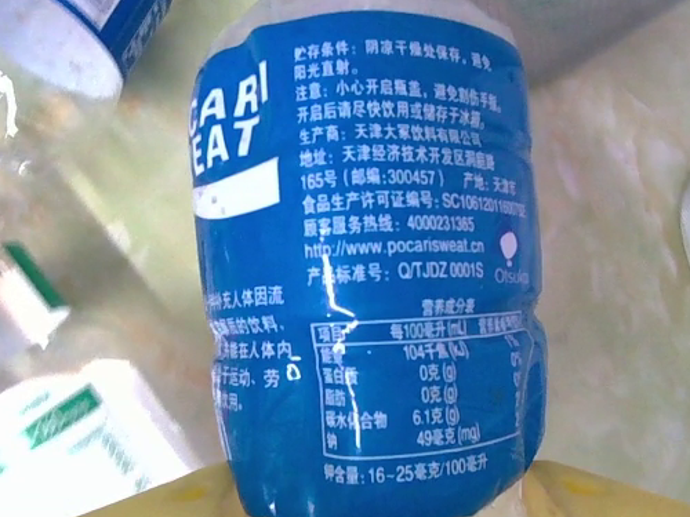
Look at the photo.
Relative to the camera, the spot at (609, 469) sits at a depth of 25 centimetres.
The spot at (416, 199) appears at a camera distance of 7 centimetres.
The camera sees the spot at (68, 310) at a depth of 21 centimetres.
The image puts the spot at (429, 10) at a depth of 7 centimetres.
